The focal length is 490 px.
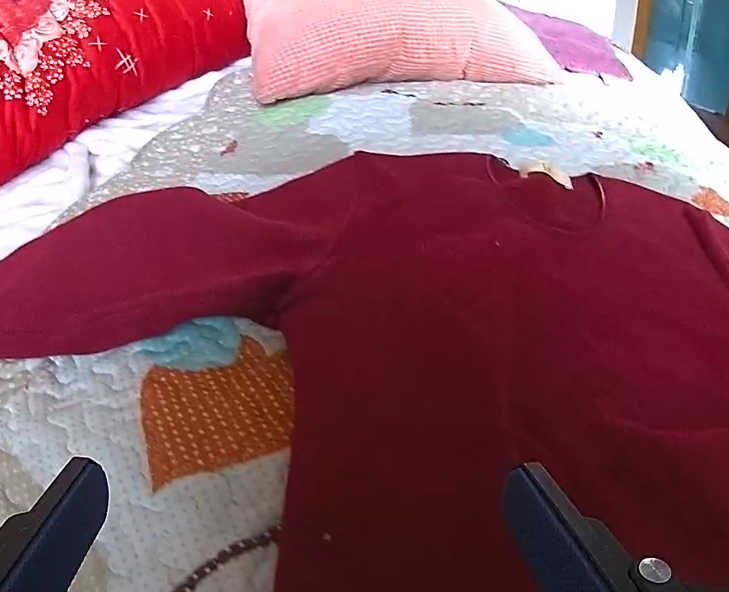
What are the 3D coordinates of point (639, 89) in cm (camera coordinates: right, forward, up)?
(46.4, 66.7, 34.6)

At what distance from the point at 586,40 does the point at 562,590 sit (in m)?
0.97

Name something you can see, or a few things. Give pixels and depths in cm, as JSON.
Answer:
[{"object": "bed", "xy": [34, 452], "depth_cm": 19.4}, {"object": "pink pillow", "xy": [374, 28], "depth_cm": 50.6}]

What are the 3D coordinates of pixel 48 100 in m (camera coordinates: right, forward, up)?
(-0.332, 0.418, 0.223)

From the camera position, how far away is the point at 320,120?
1.599 feet

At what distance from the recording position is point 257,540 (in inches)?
6.94

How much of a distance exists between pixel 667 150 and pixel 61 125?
2.297ft

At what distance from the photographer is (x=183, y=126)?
0.50m

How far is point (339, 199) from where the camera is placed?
0.35 metres

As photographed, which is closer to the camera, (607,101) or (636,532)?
(636,532)

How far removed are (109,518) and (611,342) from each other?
0.901 ft

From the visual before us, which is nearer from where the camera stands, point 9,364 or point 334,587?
point 334,587

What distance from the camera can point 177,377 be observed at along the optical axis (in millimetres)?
241

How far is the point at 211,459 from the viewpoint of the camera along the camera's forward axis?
0.20m

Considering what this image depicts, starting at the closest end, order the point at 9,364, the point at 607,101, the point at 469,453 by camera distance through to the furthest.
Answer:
the point at 469,453, the point at 9,364, the point at 607,101

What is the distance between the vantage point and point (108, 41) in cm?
47.1

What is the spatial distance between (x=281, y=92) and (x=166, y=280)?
32.1 centimetres

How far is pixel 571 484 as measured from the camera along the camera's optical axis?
18.6 cm
